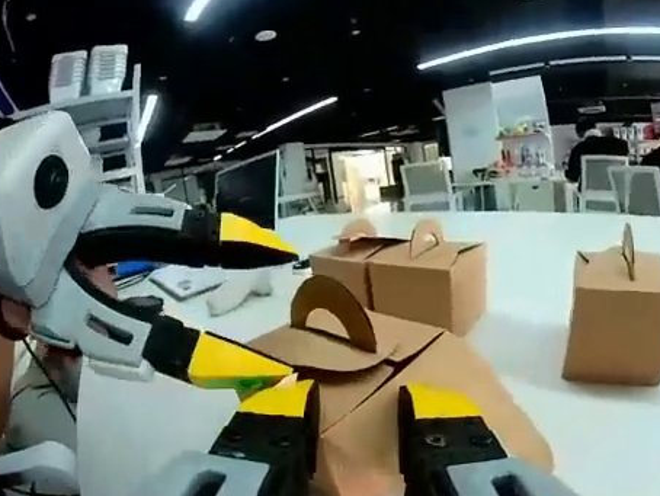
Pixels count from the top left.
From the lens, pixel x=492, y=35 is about 104.7 in away.
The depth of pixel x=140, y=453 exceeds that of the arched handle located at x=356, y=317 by 1.1 in.
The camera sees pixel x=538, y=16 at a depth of 79.1 in.
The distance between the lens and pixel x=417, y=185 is 107.8 in.
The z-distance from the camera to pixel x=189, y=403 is 9.4 in.
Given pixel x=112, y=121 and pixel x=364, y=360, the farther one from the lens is pixel x=112, y=121.
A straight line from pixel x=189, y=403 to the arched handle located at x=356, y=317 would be 8.2 in long.
